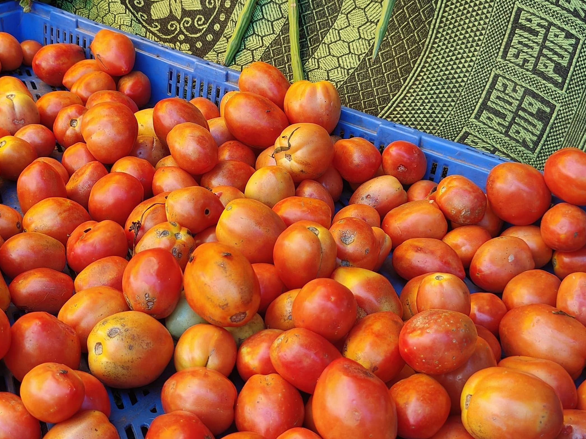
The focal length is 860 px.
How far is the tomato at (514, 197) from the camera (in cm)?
73.6
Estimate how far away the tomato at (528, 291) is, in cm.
68.1
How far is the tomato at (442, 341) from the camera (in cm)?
56.1
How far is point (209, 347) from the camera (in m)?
0.610
